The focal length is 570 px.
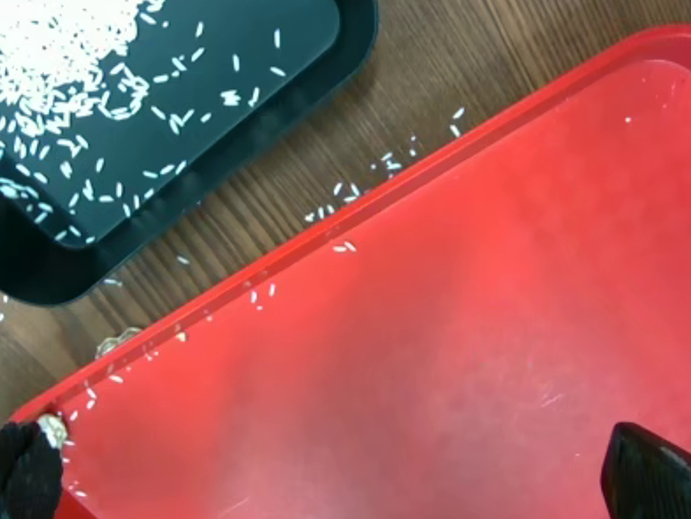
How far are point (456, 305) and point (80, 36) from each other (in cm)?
20.9

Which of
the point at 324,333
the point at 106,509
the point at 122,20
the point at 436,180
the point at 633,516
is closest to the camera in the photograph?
the point at 633,516

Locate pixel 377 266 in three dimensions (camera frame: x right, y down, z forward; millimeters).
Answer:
(15, 3, 278)

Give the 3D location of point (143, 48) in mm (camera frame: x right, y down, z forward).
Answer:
(-83, -87, 231)

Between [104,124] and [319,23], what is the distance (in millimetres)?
101

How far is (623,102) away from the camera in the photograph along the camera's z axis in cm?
25.8

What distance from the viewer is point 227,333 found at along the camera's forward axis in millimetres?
284

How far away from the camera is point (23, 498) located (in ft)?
0.279

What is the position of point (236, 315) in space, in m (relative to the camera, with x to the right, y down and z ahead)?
(-0.054, 0.028, 0.281)

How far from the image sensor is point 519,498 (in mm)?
343

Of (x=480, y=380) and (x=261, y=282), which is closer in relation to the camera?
(x=261, y=282)

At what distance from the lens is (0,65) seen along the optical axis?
22.8 centimetres

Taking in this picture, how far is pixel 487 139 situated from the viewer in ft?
0.827

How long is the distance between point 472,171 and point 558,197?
0.148ft

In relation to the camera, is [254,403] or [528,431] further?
[528,431]

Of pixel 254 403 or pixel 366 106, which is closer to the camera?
pixel 366 106

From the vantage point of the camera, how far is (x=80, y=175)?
0.249 metres

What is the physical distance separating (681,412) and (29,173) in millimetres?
363

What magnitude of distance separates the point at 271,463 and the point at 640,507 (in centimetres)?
25.7

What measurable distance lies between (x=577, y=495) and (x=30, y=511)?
13.21 inches

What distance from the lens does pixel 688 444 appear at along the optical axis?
0.339 metres

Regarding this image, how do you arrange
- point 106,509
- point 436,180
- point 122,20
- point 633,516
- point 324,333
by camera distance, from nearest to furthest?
1. point 633,516
2. point 122,20
3. point 436,180
4. point 324,333
5. point 106,509

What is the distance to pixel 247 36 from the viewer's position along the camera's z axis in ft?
0.766
